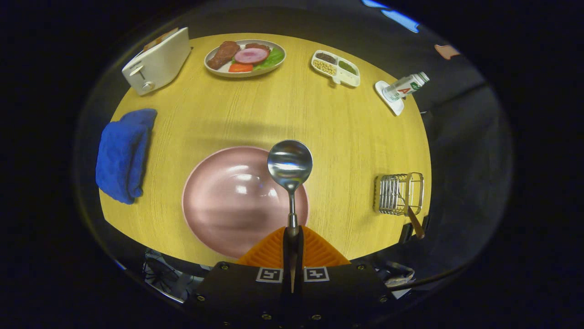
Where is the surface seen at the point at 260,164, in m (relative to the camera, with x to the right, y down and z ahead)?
(-0.056, -0.012, 0.237)

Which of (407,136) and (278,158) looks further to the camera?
(407,136)

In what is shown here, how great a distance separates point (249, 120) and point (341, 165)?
0.669 ft

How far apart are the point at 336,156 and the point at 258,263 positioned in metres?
0.262

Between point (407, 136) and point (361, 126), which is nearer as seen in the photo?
point (361, 126)

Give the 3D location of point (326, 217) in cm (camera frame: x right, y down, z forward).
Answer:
(6.1, 10.4, 27.3)

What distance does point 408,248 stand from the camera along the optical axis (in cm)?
73.2

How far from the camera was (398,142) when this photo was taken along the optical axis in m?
0.370

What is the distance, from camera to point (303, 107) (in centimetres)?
28.8

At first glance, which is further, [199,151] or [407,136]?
[407,136]

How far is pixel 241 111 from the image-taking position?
249 mm

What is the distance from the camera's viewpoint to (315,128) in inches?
11.37

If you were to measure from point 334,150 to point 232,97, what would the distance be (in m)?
0.243

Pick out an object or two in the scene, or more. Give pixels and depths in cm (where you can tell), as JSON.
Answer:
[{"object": "fork", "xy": [413, 217], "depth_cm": 19.6}, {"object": "white toaster", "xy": [158, 62]}, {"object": "coaster", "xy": [397, 107], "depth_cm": 38.9}, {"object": "divided dish", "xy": [336, 68], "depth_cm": 32.1}, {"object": "pink plate", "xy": [228, 201], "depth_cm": 22.4}, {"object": "metal spoon", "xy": [290, 164], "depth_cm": 13.3}]

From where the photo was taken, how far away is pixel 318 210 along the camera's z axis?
0.886 feet

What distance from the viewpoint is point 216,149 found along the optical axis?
0.230m

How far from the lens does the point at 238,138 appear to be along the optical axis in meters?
0.243

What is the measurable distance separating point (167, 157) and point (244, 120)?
0.168 metres
